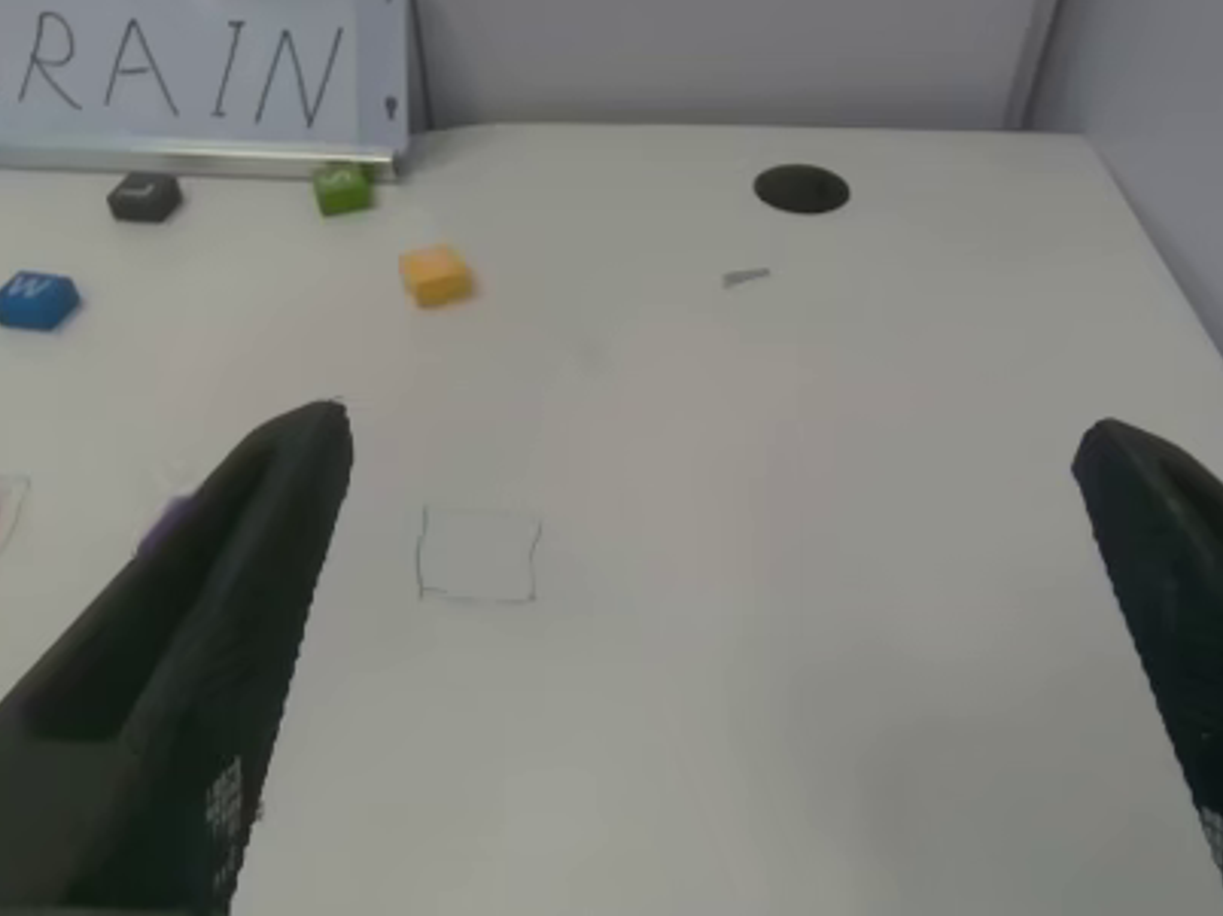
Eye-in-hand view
> What's the camera depth reading for the empty drawn square?
Approximately 40.6cm.
> Does the empty drawn square measure wider than 9cm across? True or false?
False.
